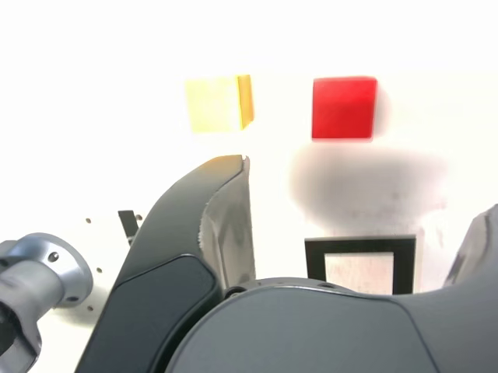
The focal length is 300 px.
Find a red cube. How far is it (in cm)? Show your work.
Location: (343, 100)
Endpoints: (313, 108), (374, 108)
Span in the image = 374 - 313 = 61 px
True span ≈ 4.0 cm
Depth = focal length * true span / span in the image = 300 * 4.0 / 61 = 19.7 cm
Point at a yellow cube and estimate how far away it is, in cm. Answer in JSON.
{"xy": [219, 101], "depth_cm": 21.4}
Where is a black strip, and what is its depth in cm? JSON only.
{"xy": [401, 248], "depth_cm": 27.2}
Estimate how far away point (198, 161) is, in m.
0.280
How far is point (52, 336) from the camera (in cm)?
42.9
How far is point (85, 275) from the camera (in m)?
0.358
